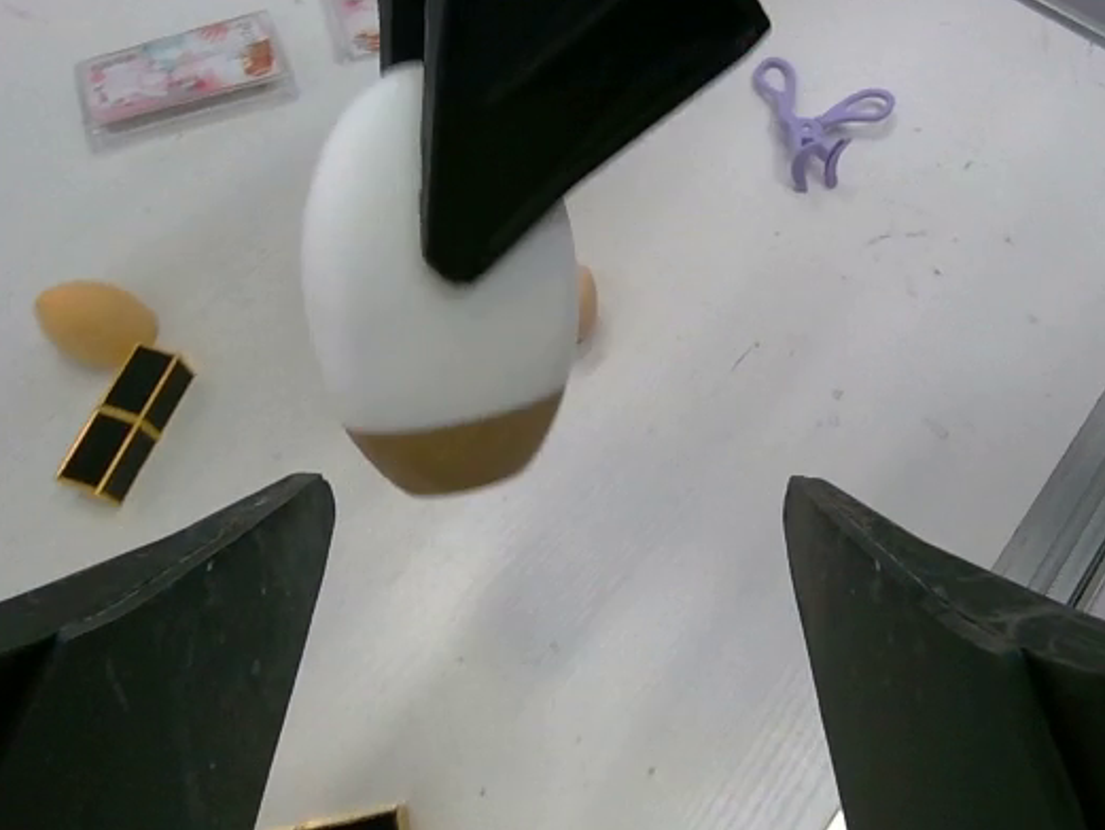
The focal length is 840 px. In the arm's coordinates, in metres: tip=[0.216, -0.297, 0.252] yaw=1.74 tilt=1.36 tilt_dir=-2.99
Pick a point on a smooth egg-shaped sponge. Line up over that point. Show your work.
Smooth egg-shaped sponge: pixel (378, 289)
Spot straight below the gripper: (538, 690)
Error right in the picture ~ -0.038 m
Error up in the picture ~ 0.046 m
Picture right, in the arm's axes = (cos(yaw), sin(yaw)) = (cos(1.74), sin(1.74)) = (-0.168, 0.986)
Picture up, in the arm's axes = (-sin(yaw), cos(yaw)) = (-0.986, -0.168)
Move = error right * picture right + error up * picture up = -0.038 * (-0.168, 0.986) + 0.046 * (-0.986, -0.168) = (-0.039, -0.045) m
New position = tip + move = (0.216, -0.297) + (-0.039, -0.045) = (0.177, -0.342) m
Length of the move = sqrt((-0.039)**2 + (-0.045)**2) = 0.060 m
Lined up before the move (within 0.02 m)? 0.060 >= 0.02, so no
